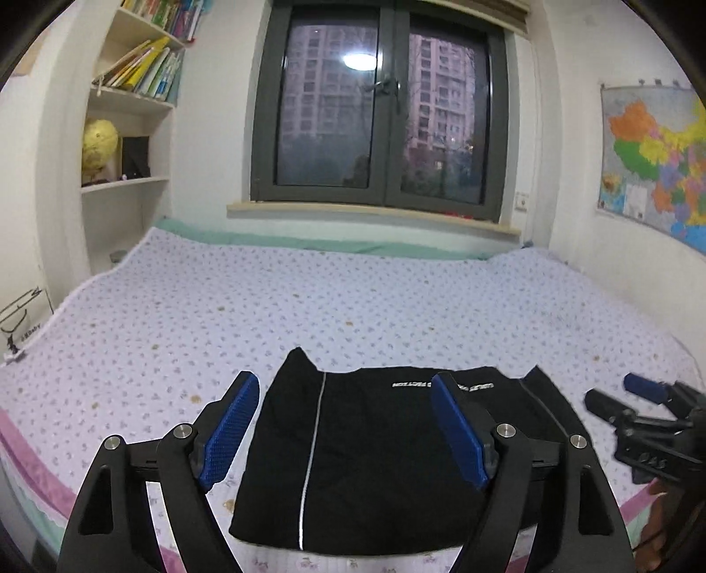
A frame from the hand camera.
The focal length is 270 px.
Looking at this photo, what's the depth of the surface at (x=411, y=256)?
43.7 inches.
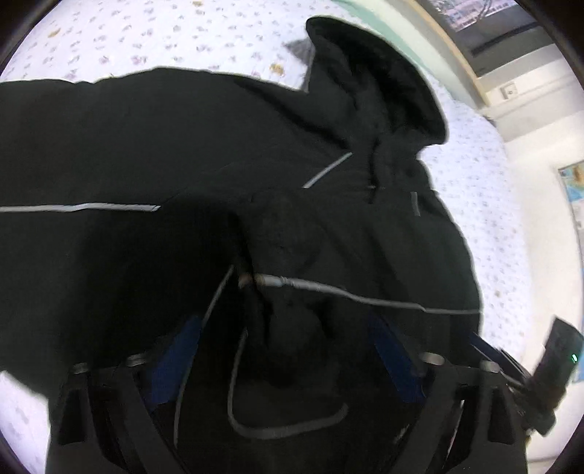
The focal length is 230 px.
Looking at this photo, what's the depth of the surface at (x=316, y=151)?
8.0 inches.
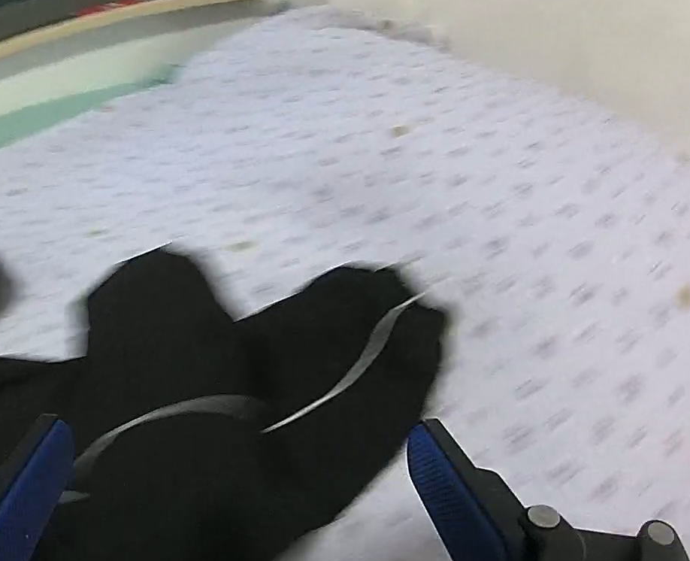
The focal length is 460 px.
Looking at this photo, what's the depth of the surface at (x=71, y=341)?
16.1 inches.
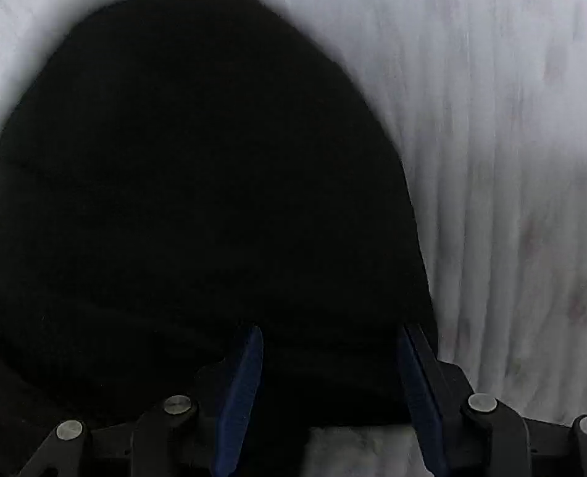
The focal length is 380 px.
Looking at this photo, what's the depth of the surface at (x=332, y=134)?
5.3 inches.
